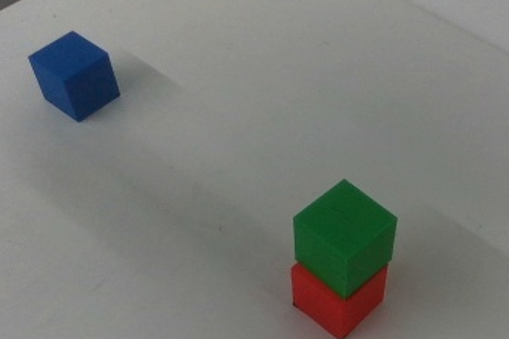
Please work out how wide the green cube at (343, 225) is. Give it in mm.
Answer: Just about 66 mm.
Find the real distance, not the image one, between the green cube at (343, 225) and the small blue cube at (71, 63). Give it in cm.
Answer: Approximately 31.5 cm.
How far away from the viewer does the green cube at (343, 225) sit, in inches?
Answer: Depth: 17.9 in.
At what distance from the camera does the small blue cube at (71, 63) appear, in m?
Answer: Estimated at 0.609 m.
